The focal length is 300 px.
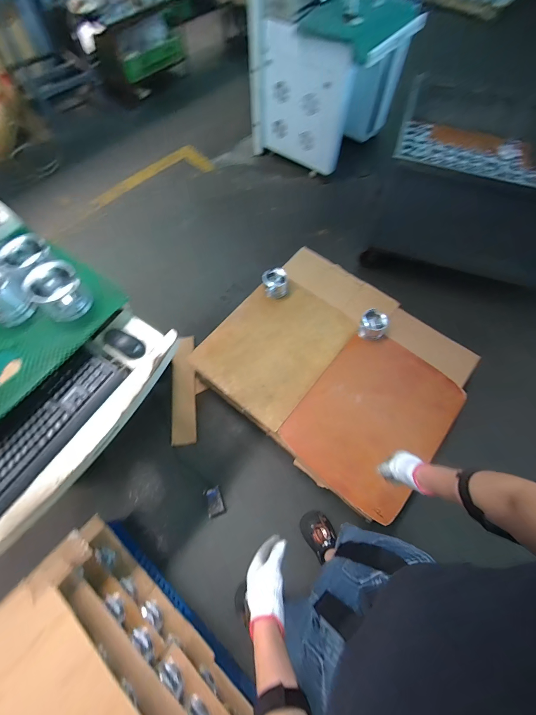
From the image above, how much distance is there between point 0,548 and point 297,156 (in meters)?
2.581

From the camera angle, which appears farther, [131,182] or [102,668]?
[131,182]

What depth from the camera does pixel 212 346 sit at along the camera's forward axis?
1.425m

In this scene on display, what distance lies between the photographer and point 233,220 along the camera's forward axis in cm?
198.5

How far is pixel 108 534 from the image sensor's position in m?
1.099

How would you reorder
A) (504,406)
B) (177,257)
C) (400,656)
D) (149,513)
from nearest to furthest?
(400,656) → (504,406) → (149,513) → (177,257)

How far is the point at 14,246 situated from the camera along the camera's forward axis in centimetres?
76.9

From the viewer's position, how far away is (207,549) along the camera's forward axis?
4.037 ft

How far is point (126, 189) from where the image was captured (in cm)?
222.9

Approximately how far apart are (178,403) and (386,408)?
0.958 meters

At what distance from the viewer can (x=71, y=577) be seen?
85.6cm

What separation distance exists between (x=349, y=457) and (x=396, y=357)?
0.527 m

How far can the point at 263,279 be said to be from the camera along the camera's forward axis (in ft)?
4.826

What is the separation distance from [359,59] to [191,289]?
154.1cm

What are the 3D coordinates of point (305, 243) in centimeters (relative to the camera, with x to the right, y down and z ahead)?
(23.9, -72.2, 190.7)

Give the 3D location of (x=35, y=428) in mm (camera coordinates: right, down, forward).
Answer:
(-564, 173, 732)

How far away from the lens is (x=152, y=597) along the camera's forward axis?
101.5cm

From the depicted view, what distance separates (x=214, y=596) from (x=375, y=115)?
300.5 centimetres

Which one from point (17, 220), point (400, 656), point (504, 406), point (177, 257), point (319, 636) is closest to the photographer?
point (400, 656)

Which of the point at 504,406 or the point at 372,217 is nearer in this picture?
the point at 504,406

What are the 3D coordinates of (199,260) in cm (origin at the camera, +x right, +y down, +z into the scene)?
(-44.6, -63.2, 196.8)

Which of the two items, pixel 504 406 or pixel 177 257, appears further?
pixel 177 257

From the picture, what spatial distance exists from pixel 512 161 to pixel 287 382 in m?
1.549
